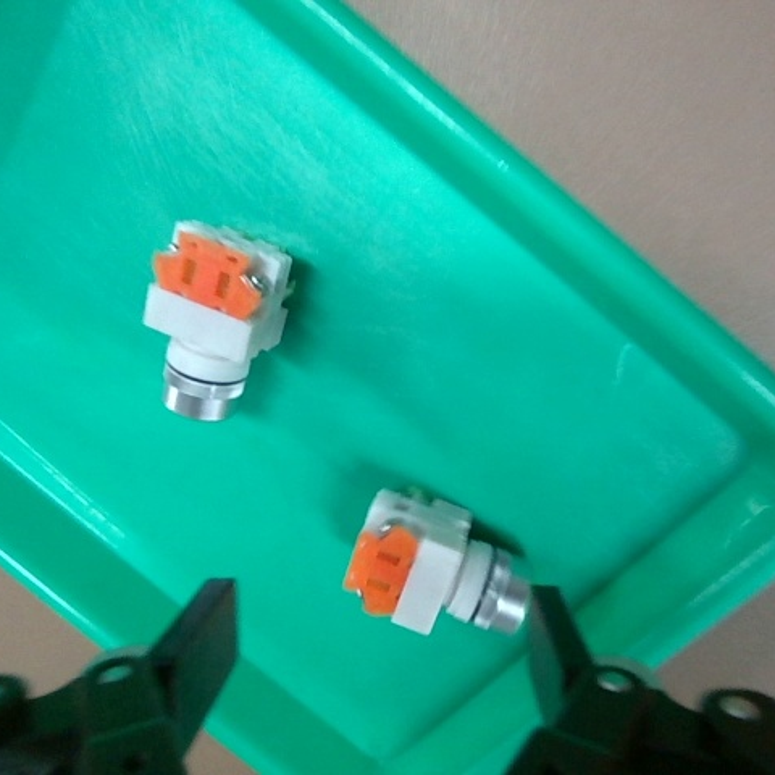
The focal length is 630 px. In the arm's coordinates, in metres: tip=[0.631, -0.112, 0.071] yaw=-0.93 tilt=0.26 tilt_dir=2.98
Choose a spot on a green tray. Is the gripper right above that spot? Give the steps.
Green tray: at (483, 351)
Where the gripper would land: (419, 539)
Offset right in the image ≈ 0.019 m
Offset up in the image ≈ 0.061 m
Image right, in the arm's axes = (cos(yaw), sin(yaw)) = (cos(-0.93), sin(-0.93)) = (0.598, -0.802)
Image up, in the arm's axes = (-sin(yaw), cos(yaw)) = (0.802, 0.598)
Move = offset right * image right + offset up * image up = 0.019 * (0.598, -0.802) + 0.061 * (0.802, 0.598) = (0.060, 0.021) m
Target = tip + move = (0.631, -0.112) + (0.060, 0.021) = (0.691, -0.091) m
Distance to move = sqrt(0.060^2 + 0.021^2) = 0.064 m
Lined up (within 0.02 m)? 0.064 >= 0.02, so no
